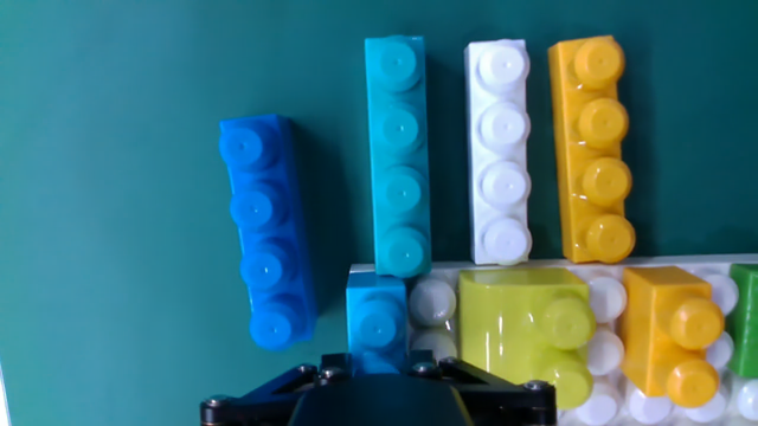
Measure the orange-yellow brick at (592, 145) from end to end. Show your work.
Actual span ≈ 12.1 cm
Edges: (584, 39), (601, 261)
Apparent span = √((601 - 584)² + (261 - 39)²) = 223 px
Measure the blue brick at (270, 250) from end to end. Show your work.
Actual span ≈ 12.0 cm
Edges: (251, 117), (285, 347)
Apparent span = √((285 - 251)² + (347 - 117)²) = 232 px
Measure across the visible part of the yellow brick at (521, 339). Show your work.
Actual span ≈ 6.8 cm
Edges: (460, 339), (589, 339)
Apparent span = 589 - 460 = 129 px
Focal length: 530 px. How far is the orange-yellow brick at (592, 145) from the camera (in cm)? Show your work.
Depth = focal length × actual span / apparent span = 530 × 12.1 / 223 = 28.8 cm
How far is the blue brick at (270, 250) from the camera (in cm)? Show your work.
Depth = focal length × actual span / apparent span = 530 × 12.0 / 232 = 27.4 cm
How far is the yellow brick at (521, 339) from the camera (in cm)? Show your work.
Depth = focal length × actual span / apparent span = 530 × 6.8 / 129 = 27.9 cm
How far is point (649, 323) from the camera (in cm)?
28.1
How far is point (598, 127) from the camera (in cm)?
28.7
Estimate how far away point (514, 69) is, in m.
0.27
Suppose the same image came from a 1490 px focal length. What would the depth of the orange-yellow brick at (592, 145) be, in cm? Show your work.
Depth = focal length × actual span / apparent span = 1490 × 12.1 / 223 = 80.8 cm
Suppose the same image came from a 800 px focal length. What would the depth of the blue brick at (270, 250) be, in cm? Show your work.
Depth = focal length × actual span / apparent span = 800 × 12.0 / 232 = 41.4 cm
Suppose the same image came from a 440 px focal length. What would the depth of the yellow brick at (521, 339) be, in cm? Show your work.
Depth = focal length × actual span / apparent span = 440 × 6.8 / 129 = 23.2 cm
